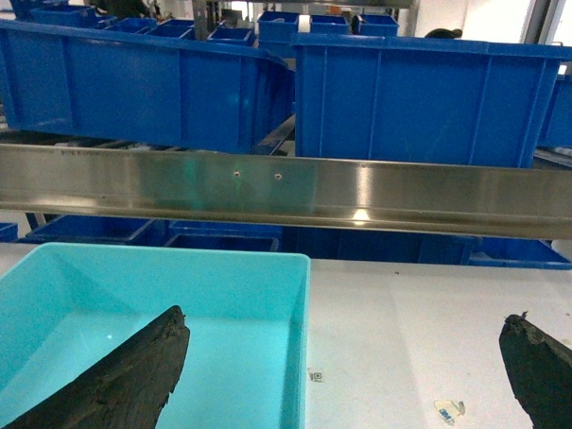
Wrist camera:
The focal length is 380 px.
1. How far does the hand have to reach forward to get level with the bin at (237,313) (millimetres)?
283 millimetres along the approach axis.
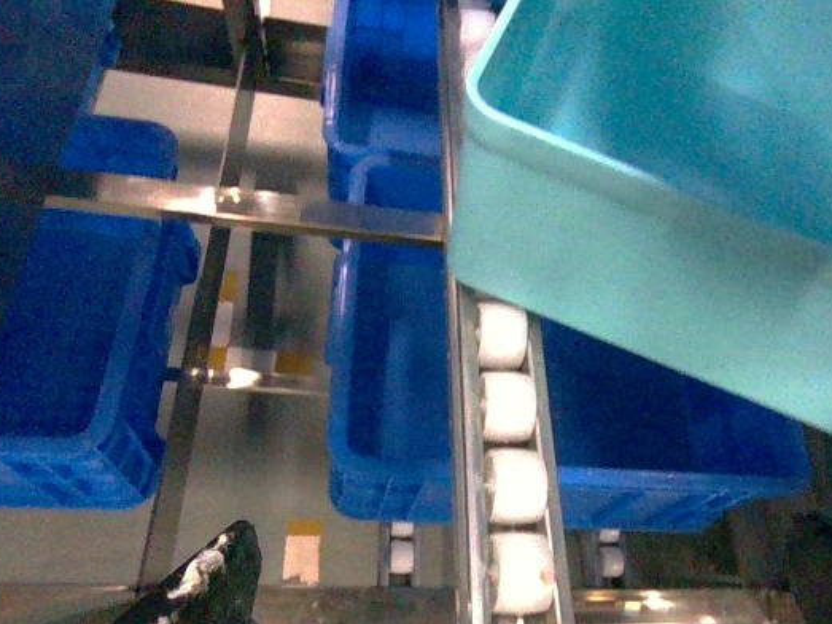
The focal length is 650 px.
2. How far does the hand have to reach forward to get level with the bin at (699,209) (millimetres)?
122 millimetres along the approach axis.
